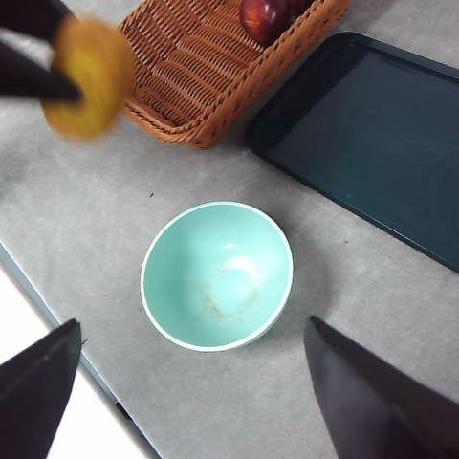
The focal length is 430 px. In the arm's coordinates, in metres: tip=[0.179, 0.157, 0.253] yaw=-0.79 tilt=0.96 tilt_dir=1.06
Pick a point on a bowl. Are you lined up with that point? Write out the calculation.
Bowl: pixel (215, 275)
Spot straight below the gripper: (306, 425)
Gap right in the image ≈ -0.061 m
Gap up in the image ≈ 0.120 m
Image right, in the arm's axes = (cos(yaw), sin(yaw)) = (cos(-0.79), sin(-0.79)) = (0.704, -0.710)
Image up, in the arm's axes = (-sin(yaw), cos(yaw)) = (0.710, 0.704)
Move = gap right * image right + gap up * image up = -0.061 * (0.704, -0.710) + 0.120 * (0.710, 0.704) = (0.042, 0.128) m
New position = tip + move = (0.179, 0.157) + (0.042, 0.128) = (0.221, 0.285) m
Distance to move = sqrt(0.042^2 + 0.128^2) = 0.135 m
Lined up (within 0.02 m)? 0.135 >= 0.02, so no
